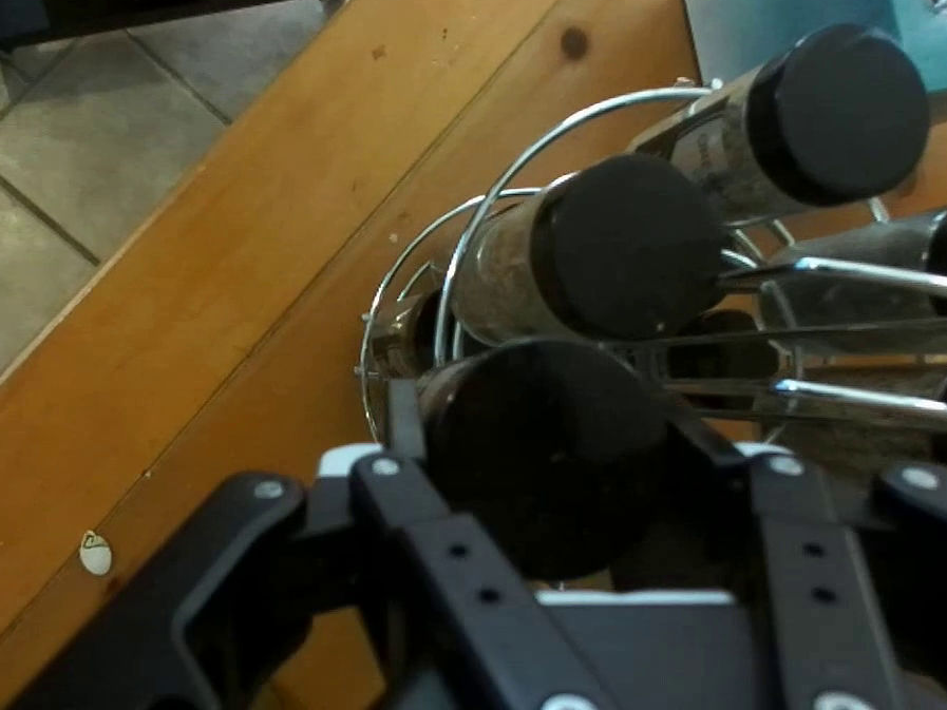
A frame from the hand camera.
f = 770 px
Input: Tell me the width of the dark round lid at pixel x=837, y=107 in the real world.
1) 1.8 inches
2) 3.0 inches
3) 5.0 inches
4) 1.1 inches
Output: 1
